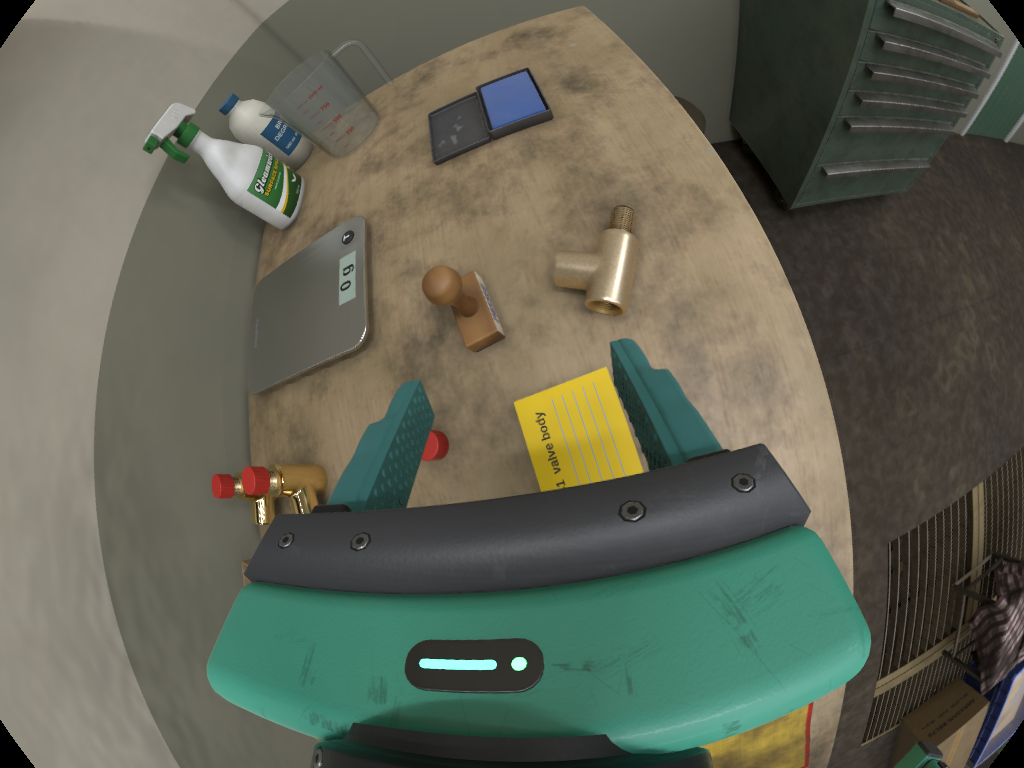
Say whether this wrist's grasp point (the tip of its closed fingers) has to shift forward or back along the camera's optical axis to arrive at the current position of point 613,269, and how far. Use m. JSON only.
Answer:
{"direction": "forward", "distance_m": 0.094}

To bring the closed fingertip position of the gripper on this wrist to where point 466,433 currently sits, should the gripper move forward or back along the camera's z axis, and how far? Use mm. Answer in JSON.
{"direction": "forward", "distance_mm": 145}

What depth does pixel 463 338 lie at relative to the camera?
11.38 inches

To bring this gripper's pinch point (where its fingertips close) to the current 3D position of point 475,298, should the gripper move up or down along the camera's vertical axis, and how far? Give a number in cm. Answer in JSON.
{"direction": "up", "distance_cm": 6.7}

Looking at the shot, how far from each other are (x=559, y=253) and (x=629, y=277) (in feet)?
0.18

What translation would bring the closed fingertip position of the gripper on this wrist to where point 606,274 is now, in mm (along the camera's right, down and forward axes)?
(65, -76, 95)

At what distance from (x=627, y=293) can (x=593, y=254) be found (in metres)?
0.04

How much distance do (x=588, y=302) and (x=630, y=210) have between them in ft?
0.28

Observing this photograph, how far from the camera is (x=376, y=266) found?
1.200ft

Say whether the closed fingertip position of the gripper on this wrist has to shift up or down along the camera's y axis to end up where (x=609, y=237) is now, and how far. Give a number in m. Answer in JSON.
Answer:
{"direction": "up", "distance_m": 0.107}

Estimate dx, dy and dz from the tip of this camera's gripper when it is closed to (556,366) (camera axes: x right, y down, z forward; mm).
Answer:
(32, -12, 129)

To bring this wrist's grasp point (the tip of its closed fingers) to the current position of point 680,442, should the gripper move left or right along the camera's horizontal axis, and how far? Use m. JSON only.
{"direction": "right", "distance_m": 0.039}

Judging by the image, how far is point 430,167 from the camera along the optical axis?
14.55 inches

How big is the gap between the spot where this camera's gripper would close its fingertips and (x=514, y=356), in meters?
0.14

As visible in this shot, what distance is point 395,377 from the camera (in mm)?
331

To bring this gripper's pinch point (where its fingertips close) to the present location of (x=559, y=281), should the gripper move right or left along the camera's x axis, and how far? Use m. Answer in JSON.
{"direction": "right", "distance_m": 0.034}

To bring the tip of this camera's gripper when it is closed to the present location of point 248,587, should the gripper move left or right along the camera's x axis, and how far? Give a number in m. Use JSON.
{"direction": "left", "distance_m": 0.056}

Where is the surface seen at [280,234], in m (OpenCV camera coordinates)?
(-0.357, -0.231, 0.459)

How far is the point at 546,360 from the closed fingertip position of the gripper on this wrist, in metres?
0.14

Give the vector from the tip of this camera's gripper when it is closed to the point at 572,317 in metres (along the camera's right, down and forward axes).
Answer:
(0.045, -0.051, 0.131)
